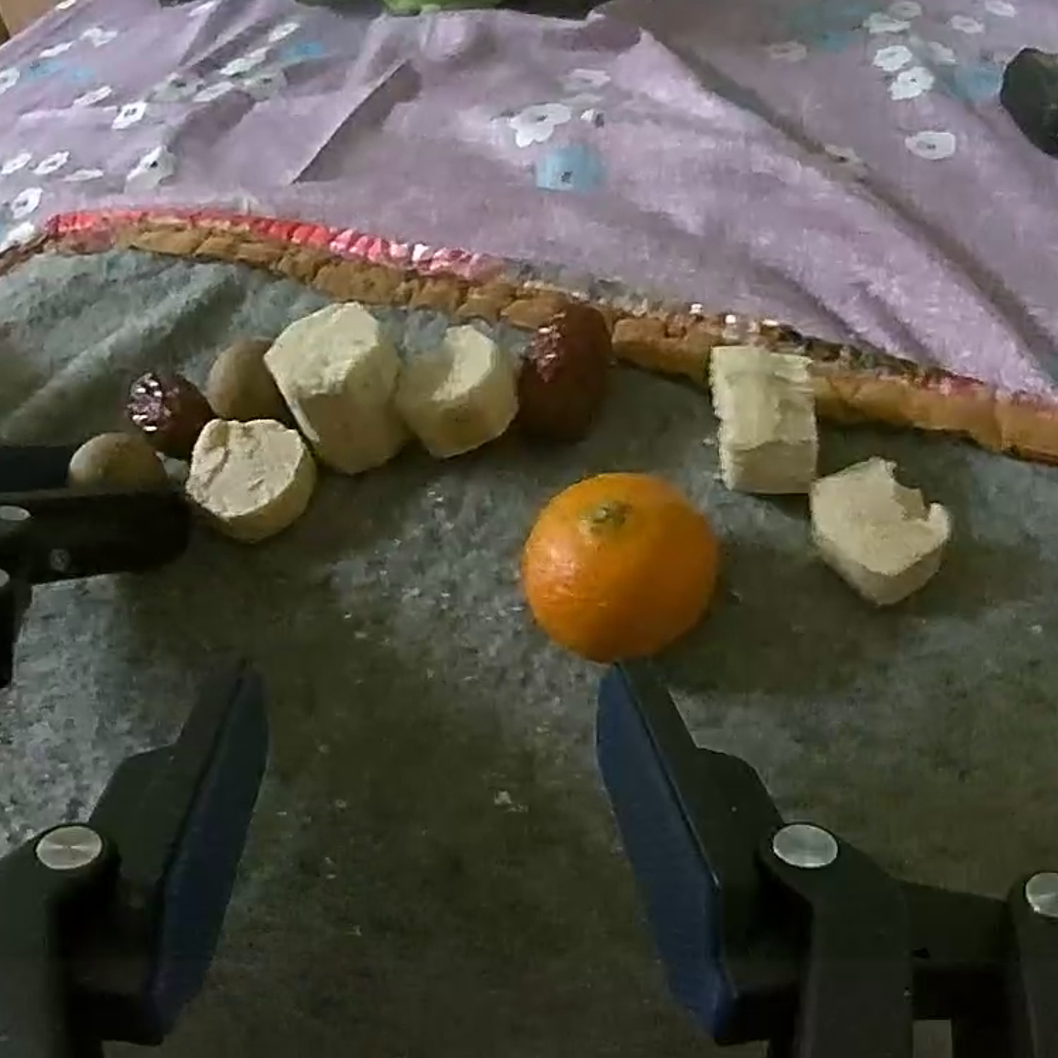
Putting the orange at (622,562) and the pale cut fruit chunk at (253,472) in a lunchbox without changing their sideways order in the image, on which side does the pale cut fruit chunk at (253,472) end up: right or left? left
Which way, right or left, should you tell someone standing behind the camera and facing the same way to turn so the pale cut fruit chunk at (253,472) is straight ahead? left
